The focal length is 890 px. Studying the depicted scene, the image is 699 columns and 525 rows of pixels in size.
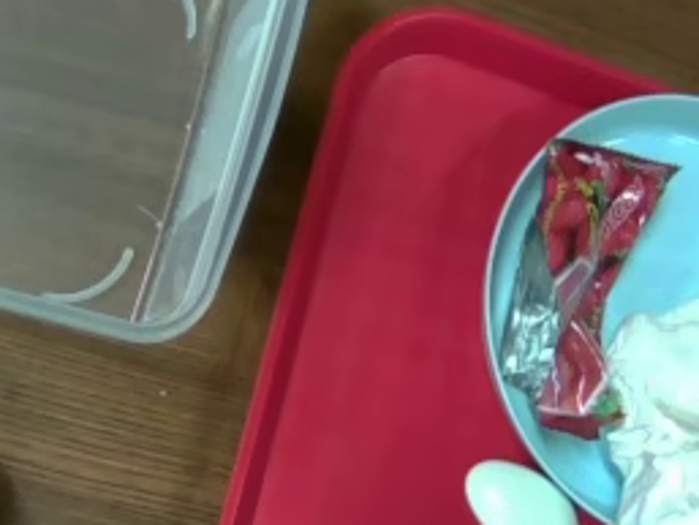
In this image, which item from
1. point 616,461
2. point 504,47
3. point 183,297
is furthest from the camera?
point 504,47

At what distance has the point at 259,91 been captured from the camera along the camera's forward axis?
254mm

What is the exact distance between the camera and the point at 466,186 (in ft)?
1.239

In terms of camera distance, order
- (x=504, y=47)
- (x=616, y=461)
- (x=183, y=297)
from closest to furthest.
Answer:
1. (x=183, y=297)
2. (x=616, y=461)
3. (x=504, y=47)

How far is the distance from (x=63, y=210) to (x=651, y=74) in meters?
0.266

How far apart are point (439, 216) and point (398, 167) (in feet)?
0.085

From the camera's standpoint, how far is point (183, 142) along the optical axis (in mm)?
344

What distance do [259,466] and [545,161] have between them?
0.533ft

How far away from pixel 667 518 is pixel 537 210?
0.399 feet

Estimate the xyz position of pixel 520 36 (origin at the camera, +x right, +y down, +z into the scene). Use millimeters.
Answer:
(68, -91, 383)

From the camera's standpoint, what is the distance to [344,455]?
1.105 feet

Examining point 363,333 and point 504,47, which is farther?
point 504,47

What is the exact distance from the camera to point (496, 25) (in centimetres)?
38.1

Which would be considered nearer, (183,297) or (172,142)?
(183,297)

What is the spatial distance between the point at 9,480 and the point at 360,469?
0.132m

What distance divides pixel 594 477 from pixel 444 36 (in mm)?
186

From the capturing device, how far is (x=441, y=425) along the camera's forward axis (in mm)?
352

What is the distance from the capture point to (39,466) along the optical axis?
301 mm

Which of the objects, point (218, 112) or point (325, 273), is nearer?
point (218, 112)

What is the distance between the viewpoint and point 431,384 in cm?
35.5

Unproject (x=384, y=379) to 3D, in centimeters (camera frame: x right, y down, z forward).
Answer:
(1.3, 4.6, 34.9)

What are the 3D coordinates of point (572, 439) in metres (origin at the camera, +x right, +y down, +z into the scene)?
(0.085, 0.070, 0.355)

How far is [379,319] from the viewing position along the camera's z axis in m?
0.353
